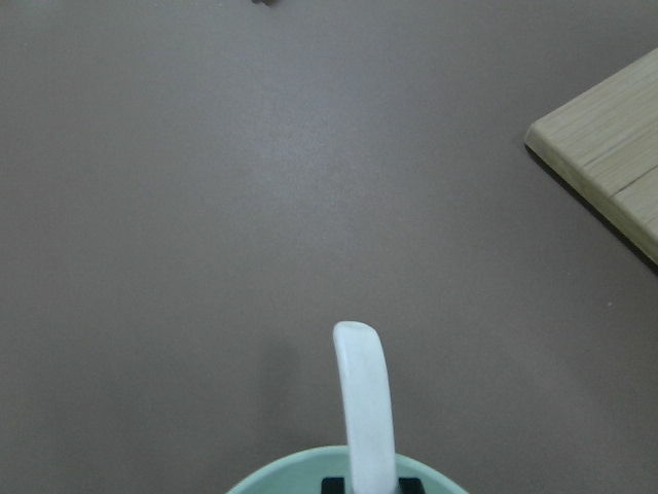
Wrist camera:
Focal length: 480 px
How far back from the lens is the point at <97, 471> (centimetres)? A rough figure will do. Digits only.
24
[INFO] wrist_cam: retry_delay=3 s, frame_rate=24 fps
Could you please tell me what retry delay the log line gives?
The log line gives a retry delay of 3 s.
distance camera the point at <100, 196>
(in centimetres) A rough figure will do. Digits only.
32
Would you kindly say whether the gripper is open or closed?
The gripper's black tips are apart, so it is at least partly open, with the white handle between them.
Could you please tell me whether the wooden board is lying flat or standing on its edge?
The wooden board is lying flat.
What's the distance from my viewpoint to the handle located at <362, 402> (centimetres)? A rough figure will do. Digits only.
16
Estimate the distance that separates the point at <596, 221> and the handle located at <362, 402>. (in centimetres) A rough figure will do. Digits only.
19
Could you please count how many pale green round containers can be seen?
There is one pale green round container, partly in view.
